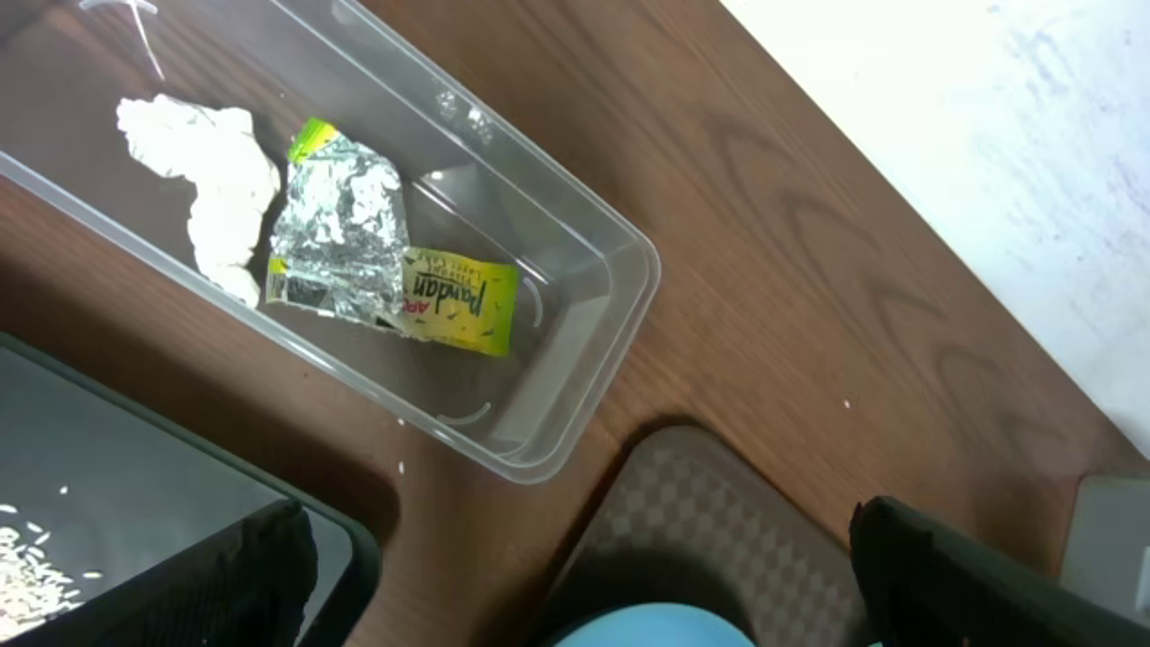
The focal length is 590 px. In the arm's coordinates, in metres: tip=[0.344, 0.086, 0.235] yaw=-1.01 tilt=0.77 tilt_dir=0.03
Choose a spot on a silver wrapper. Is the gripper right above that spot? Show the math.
Silver wrapper: pixel (342, 225)
Spot straight below the gripper: (375, 464)
Offset right in the image ≈ -0.029 m
Offset up in the image ≈ 0.117 m
Image right, in the arm's axes = (cos(yaw), sin(yaw)) = (cos(-1.01), sin(-1.01)) = (0.532, -0.847)
Image up, in the arm's axes = (-sin(yaw), cos(yaw)) = (0.847, 0.532)
Move = offset right × image right + offset up × image up = -0.029 × (0.532, -0.847) + 0.117 × (0.847, 0.532) = (0.084, 0.087) m
New position = tip + move = (0.344, 0.086) + (0.084, 0.087) = (0.428, 0.173) m
Distance to move = √(0.084² + 0.087²) = 0.121 m
Lined up (within 0.02 m)? 0.121 ≥ 0.02, so no
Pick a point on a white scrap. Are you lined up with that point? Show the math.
White scrap: pixel (189, 141)
Spot straight below the gripper: (375, 464)
Offset right in the image ≈ -0.096 m
Offset up in the image ≈ 0.146 m
Image right, in the arm's axes = (cos(yaw), sin(yaw)) = (cos(-1.01), sin(-1.01)) = (0.532, -0.847)
Image up, in the arm's axes = (-sin(yaw), cos(yaw)) = (0.847, 0.532)
Move = offset right × image right + offset up × image up = -0.096 × (0.532, -0.847) + 0.146 × (0.847, 0.532) = (0.073, 0.159) m
New position = tip + move = (0.344, 0.086) + (0.073, 0.159) = (0.417, 0.245) m
Distance to move = √(0.073² + 0.159²) = 0.175 m
Lined up (within 0.02 m)? 0.175 ≥ 0.02, so no
